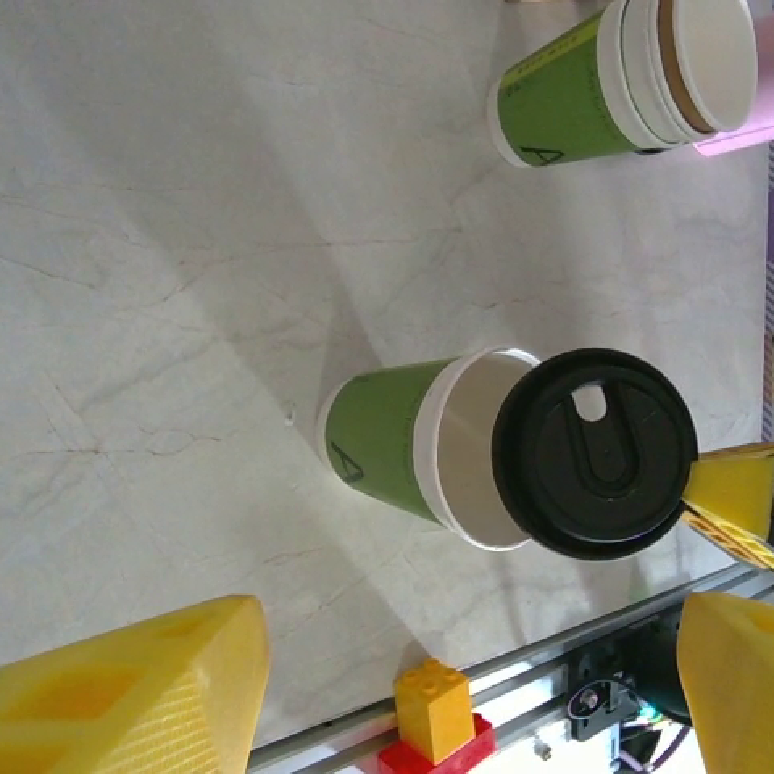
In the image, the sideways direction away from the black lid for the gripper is left.
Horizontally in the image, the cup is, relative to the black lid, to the left.
